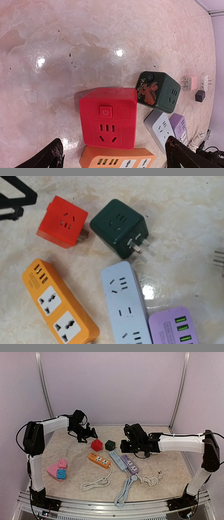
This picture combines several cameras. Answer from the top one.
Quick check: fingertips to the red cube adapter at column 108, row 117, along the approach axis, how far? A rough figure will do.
3 cm
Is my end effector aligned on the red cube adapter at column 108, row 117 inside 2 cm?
yep
